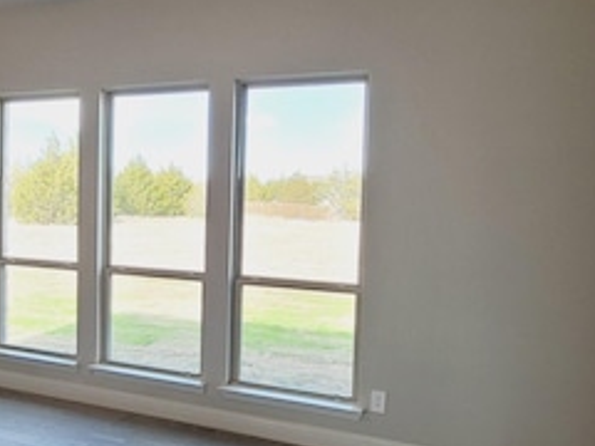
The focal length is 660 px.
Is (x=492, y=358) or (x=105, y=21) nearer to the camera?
(x=492, y=358)

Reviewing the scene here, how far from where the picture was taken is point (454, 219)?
12.2 ft

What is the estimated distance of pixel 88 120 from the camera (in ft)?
14.5

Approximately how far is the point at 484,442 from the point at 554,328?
704 millimetres

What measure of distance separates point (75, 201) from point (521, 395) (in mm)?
3072

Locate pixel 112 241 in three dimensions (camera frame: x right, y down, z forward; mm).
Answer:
(-1318, 133, 4528)

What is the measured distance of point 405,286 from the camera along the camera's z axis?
3.80 meters

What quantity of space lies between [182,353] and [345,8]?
7.80 ft

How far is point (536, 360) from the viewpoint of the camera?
3601 millimetres

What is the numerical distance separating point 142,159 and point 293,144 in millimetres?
1084

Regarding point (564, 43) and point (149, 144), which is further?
point (149, 144)

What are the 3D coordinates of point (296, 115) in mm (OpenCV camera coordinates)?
(-36, -649, 4078)

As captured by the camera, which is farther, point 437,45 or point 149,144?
point 149,144

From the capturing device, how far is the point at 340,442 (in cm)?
391

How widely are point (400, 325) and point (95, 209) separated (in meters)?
2.18

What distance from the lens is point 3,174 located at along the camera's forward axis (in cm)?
482

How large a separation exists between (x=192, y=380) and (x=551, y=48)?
9.16ft

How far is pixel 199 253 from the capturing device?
428 centimetres

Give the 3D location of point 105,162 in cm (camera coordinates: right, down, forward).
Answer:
(-136, -42, 448)

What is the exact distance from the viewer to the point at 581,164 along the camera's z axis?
3.51 metres

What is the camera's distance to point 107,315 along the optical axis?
4542 millimetres
